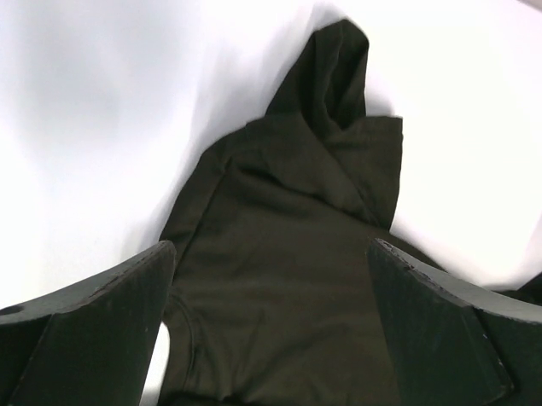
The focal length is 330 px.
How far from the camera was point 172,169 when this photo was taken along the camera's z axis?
0.710 feet

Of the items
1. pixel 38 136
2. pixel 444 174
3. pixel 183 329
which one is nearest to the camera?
pixel 38 136

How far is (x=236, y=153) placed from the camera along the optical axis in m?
0.202

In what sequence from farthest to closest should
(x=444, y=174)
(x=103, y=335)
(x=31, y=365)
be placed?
(x=444, y=174) → (x=103, y=335) → (x=31, y=365)

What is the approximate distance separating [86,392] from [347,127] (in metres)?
0.184

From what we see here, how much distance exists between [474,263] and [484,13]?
22.5cm

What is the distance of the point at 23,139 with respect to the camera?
18.8cm

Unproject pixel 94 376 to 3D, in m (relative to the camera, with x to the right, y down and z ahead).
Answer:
(-0.045, 0.044, 0.083)

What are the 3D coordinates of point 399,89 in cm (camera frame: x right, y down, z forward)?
(9.5, -8.4, 24.6)

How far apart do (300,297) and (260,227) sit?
0.080 m

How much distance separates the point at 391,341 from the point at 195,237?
14.0 cm

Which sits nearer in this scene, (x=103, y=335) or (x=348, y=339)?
(x=103, y=335)

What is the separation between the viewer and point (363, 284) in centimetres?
27.9

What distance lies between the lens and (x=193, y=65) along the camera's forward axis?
0.200 m

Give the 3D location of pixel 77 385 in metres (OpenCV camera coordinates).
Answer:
(-0.045, 0.043, 0.077)

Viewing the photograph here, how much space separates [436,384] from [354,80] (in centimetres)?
18.3

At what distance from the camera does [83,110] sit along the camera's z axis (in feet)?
0.629

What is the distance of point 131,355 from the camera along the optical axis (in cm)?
10.5

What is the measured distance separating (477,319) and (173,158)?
188 millimetres

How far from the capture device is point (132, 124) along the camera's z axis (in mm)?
201

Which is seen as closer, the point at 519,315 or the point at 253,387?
the point at 519,315

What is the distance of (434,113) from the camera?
26.2 cm

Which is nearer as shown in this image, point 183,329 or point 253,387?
point 183,329
